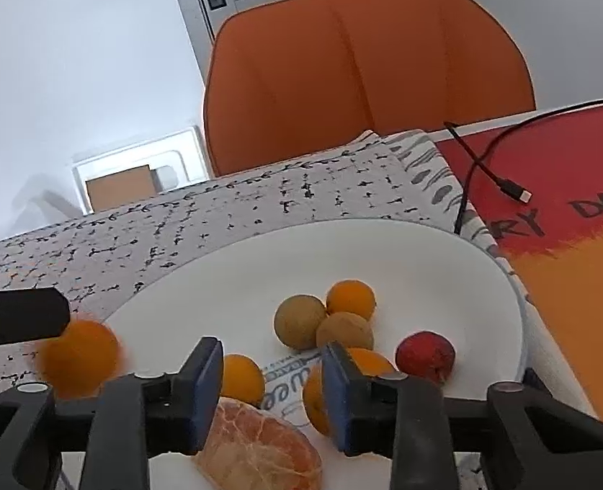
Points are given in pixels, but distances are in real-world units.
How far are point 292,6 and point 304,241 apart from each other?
58.1cm

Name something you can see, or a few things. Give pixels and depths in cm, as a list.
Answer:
- plate (226, 281): 30.0 cm
- peeled mandarin (262, 457): 18.5 cm
- small orange (242, 378): 22.6 cm
- red fruit (426, 354): 20.8 cm

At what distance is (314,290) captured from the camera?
29.1 cm

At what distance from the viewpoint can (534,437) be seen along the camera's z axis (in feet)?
0.234

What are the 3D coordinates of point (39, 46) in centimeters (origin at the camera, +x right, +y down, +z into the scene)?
(-87.7, -66.4, 156.6)

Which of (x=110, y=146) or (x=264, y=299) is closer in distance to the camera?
(x=264, y=299)

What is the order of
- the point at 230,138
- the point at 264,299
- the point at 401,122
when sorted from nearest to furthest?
the point at 264,299 → the point at 230,138 → the point at 401,122

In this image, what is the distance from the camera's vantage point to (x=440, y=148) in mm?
452

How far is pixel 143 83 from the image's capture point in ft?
5.413

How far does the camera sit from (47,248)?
0.495 m

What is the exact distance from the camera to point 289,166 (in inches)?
20.32

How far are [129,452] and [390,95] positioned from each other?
0.763 meters

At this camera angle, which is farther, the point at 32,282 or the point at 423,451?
the point at 32,282

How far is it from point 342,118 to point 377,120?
0.056 m

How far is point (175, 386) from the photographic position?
99 millimetres

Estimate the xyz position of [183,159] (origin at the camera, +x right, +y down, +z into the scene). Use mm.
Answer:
(-394, -285, 1756)

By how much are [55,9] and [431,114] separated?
137.7 cm

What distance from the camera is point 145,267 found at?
1.305 ft
